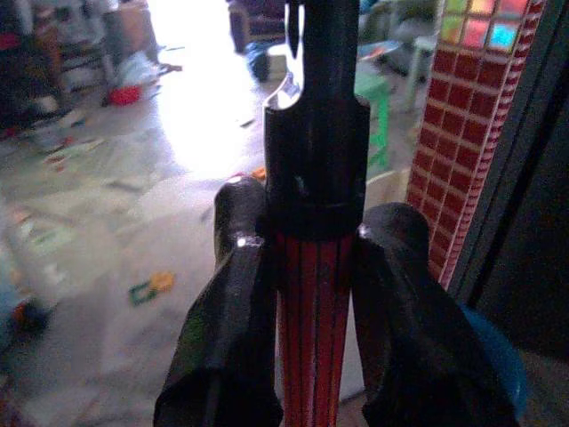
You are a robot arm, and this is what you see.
Which is the far one, the spot at pixel x=325, y=28 or the red handle at pixel x=311, y=348?

The red handle at pixel x=311, y=348

What's the camera's distance to the spot at pixel x=440, y=275, in inches? Say it as you would aloud.

Thirty-two inches

Tell me the distance from the camera to the spot at pixel x=400, y=249. Measure in inches. Say it as you would aloud.

Three inches

Depth reading at the spot at pixel x=53, y=298, in inches? Say it as you would aloud.

Forty-one inches

